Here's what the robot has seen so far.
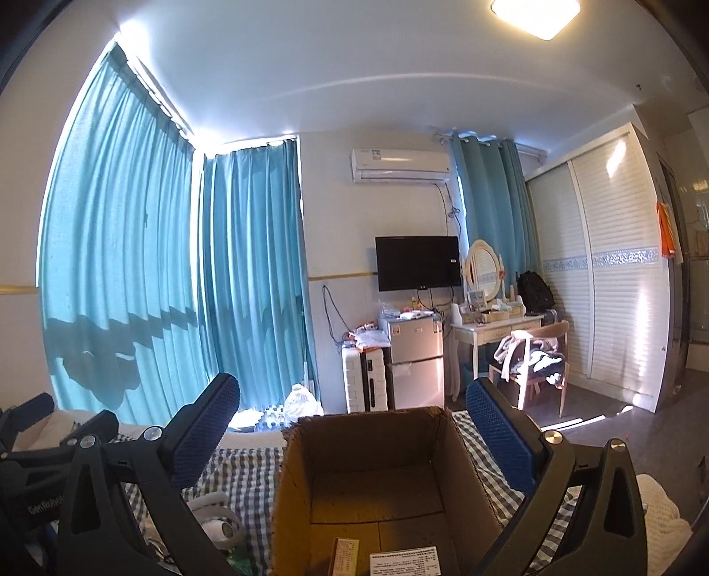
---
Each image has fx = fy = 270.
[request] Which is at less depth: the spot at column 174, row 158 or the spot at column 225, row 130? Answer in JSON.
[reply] {"result": "spot at column 174, row 158"}
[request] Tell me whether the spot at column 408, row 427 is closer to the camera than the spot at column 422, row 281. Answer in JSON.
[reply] {"result": true}
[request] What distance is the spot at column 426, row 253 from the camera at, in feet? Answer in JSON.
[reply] {"result_ft": 7.2}
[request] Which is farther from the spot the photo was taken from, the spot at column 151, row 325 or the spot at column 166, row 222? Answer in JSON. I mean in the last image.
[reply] {"result": "spot at column 166, row 222"}
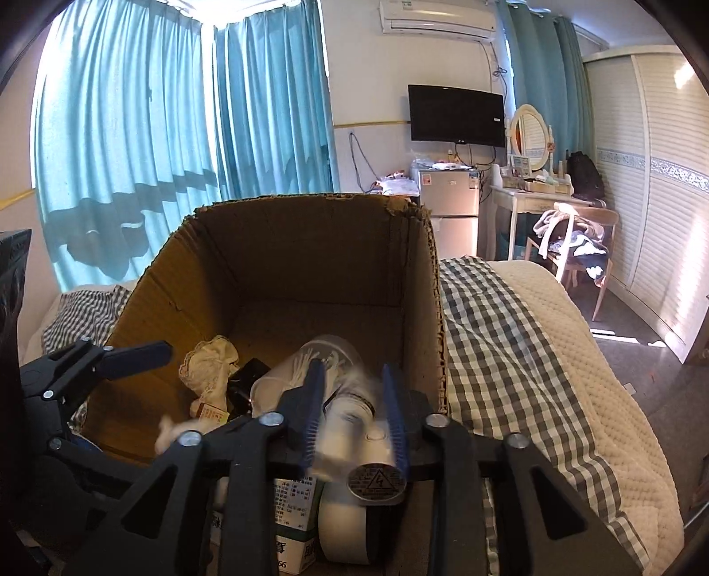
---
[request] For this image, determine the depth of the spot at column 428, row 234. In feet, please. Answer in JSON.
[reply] {"result_ft": 0.6}
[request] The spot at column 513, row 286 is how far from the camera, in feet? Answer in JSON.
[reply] {"result_ft": 1.3}
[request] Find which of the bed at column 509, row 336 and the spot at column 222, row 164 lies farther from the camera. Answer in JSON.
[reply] {"result": "spot at column 222, row 164"}
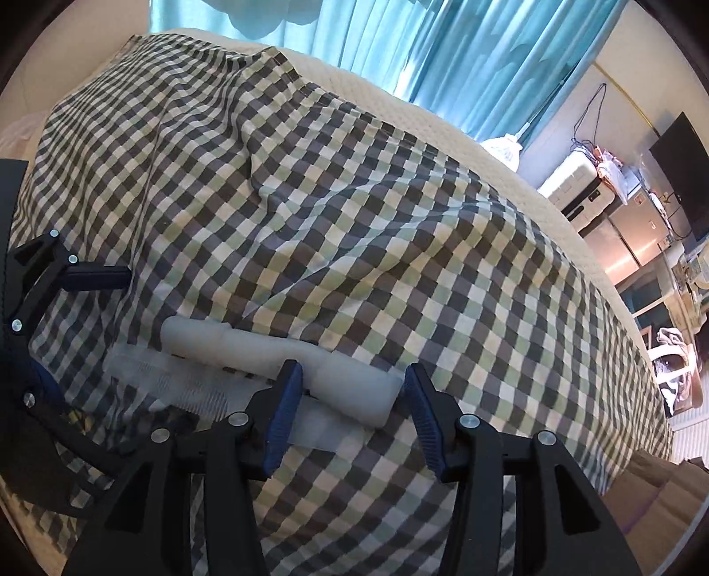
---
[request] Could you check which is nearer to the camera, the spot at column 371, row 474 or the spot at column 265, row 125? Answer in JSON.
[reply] {"result": "spot at column 371, row 474"}
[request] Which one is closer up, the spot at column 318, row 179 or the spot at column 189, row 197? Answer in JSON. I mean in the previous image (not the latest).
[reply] {"result": "spot at column 189, row 197"}
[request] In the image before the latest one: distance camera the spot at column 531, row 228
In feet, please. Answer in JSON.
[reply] {"result_ft": 4.9}
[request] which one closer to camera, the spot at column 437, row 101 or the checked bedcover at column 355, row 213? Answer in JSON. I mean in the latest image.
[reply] {"result": "checked bedcover at column 355, row 213"}
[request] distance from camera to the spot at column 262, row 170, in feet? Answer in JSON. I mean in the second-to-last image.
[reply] {"result_ft": 6.4}
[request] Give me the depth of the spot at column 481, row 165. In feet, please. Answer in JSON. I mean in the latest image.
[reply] {"result_ft": 0.7}
